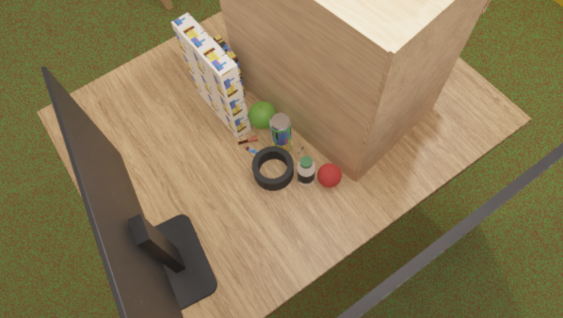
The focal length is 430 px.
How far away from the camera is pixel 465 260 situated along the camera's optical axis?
1.65 metres

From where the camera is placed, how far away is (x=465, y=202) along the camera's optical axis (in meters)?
1.75

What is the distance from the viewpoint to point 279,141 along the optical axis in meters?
1.09

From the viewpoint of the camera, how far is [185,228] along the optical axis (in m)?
1.06

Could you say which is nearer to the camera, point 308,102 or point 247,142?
point 308,102

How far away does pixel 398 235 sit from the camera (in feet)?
5.60

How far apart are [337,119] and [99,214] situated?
1.723ft

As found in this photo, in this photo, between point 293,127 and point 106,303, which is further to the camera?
point 106,303

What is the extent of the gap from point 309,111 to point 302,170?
0.14 m

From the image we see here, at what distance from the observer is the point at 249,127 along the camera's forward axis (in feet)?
3.87

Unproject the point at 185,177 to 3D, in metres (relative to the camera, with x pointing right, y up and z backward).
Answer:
(-0.256, -0.049, -1.136)

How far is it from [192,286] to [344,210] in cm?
41.3

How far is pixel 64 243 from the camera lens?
1.75 metres

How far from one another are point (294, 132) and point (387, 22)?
540 mm

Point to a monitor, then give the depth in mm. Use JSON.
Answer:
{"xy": [137, 252], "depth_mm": 761}

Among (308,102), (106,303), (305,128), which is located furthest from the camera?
(106,303)

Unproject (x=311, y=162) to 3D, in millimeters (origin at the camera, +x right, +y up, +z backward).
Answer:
(71, -8, -1023)

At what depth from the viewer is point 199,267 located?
40.15 inches

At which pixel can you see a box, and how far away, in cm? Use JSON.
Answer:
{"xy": [213, 74], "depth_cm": 96.2}

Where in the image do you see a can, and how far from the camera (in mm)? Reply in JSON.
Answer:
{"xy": [281, 131], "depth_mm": 1037}
